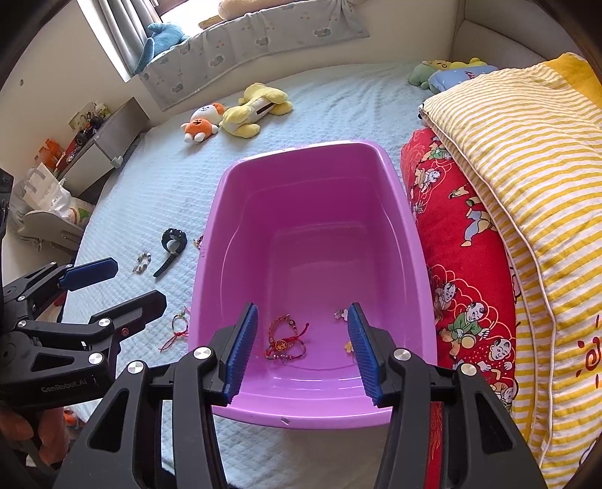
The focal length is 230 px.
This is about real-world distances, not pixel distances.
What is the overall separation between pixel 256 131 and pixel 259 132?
0.01 meters

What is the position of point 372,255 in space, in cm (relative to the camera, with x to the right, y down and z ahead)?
(12.8, -0.3, 41.0)

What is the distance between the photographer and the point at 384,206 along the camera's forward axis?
306 millimetres

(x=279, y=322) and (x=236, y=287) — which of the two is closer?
(x=236, y=287)

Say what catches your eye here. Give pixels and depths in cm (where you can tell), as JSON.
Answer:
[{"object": "small white flower charm", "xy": [341, 313]}, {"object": "pink plastic tub", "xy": [211, 248], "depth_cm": 27.9}, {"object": "red printed pillow", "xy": [463, 263], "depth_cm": 20.1}, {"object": "yellow striped quilt", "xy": [527, 181]}, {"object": "black watch", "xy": [172, 245], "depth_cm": 53.1}, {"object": "bead bracelet", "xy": [142, 260]}]

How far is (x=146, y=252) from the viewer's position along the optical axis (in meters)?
0.55

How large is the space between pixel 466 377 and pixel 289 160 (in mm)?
345

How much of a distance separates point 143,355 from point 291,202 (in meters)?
0.49

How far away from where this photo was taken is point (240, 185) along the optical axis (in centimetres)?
35.3

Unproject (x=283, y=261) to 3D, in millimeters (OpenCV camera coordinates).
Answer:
(-37, 10, 448)

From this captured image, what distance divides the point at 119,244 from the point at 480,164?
3.001 feet

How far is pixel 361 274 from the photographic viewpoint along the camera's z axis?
0.41 metres

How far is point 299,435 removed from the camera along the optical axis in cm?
30.2

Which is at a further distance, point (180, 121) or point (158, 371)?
point (180, 121)

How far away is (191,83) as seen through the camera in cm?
82.9

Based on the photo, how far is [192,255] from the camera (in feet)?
1.67

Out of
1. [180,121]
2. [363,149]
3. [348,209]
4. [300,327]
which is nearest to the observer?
[363,149]

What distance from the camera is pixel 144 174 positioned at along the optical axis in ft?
2.48
